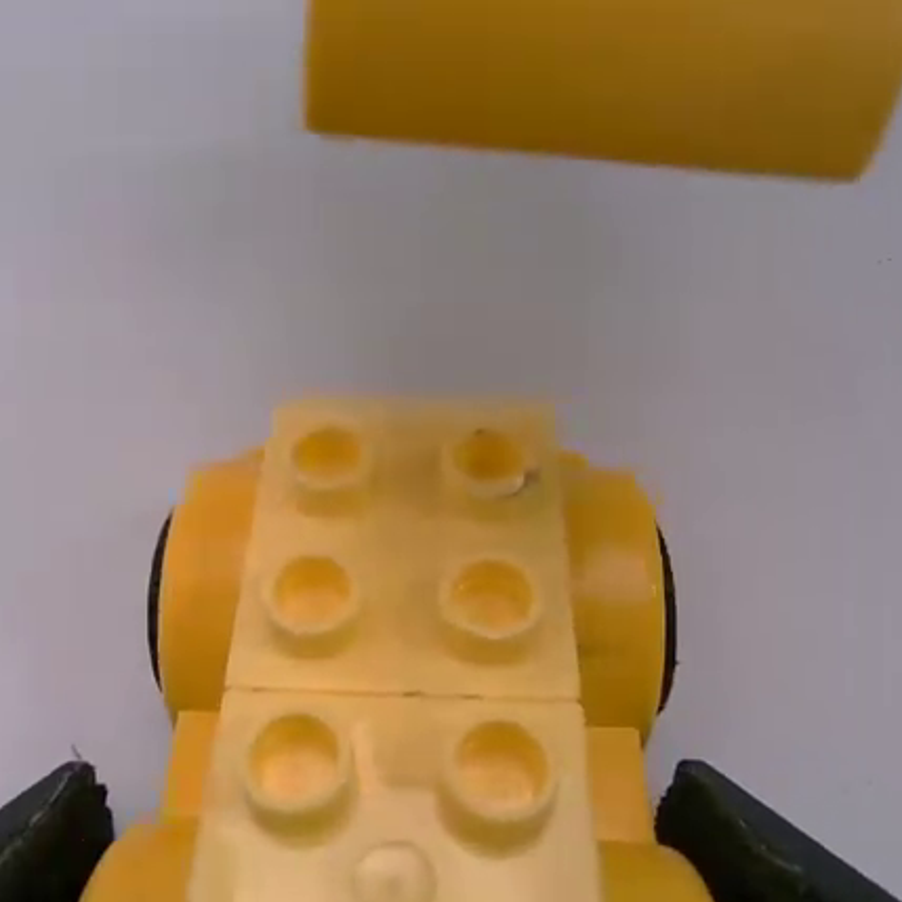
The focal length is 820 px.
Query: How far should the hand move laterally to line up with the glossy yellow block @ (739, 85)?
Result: right: 1.9 centimetres
